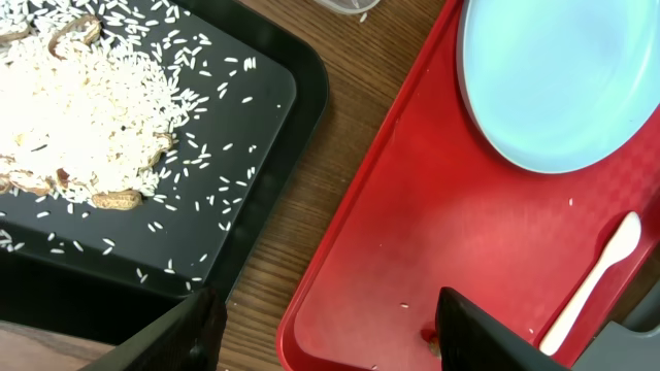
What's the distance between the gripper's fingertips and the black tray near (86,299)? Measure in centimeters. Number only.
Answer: 17.2
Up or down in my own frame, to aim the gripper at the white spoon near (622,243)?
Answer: down
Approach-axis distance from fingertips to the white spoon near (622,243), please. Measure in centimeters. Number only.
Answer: 18.2
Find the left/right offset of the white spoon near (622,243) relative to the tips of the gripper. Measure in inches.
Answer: right 10.7
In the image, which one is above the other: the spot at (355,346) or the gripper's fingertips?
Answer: the gripper's fingertips
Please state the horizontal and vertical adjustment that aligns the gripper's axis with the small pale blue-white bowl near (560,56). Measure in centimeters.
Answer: right 16.8 and up 5.2
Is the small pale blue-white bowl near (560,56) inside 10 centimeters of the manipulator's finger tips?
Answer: no
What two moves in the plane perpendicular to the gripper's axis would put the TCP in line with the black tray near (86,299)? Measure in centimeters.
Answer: left 14.0 and down 7.0
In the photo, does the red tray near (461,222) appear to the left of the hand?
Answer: no
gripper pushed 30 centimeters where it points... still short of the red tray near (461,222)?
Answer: no
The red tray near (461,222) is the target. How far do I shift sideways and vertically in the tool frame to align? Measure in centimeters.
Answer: right 10.3 and down 6.8
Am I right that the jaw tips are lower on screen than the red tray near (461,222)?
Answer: yes
